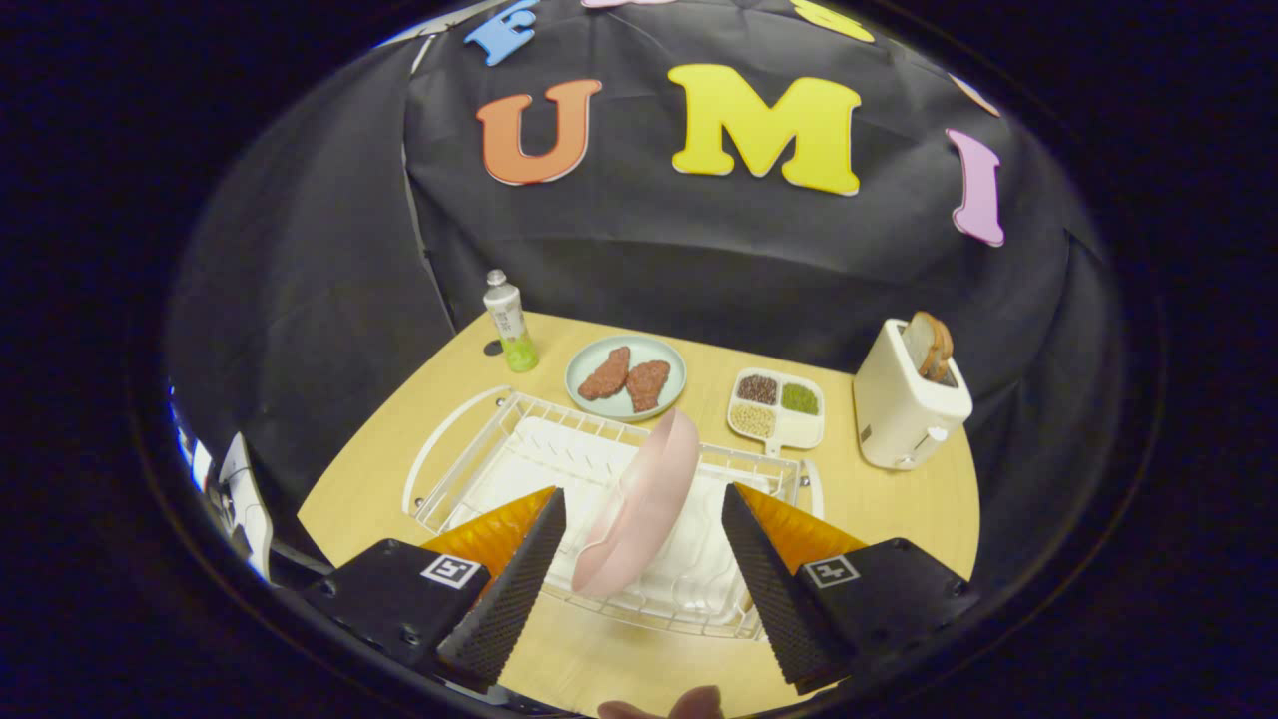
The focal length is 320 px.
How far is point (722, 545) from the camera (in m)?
0.318
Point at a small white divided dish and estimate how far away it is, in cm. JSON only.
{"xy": [779, 407], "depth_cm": 49.2}
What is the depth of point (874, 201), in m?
0.370
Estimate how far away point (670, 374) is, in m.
0.553
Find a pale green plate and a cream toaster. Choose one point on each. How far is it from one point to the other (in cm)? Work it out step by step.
Pale green plate: pixel (589, 364), depth ≈ 58.4 cm
Cream toaster: pixel (904, 409), depth ≈ 31.8 cm
Difference across the image ≈ 44.8 cm
Depth difference = 58.4 − 31.8 = 26.6 cm
Straight-line distance = √(difference across the image² + depth difference²) = √(44.8² + 26.6²) = 52.1 cm
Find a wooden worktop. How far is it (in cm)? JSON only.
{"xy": [899, 499], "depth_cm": 33.8}
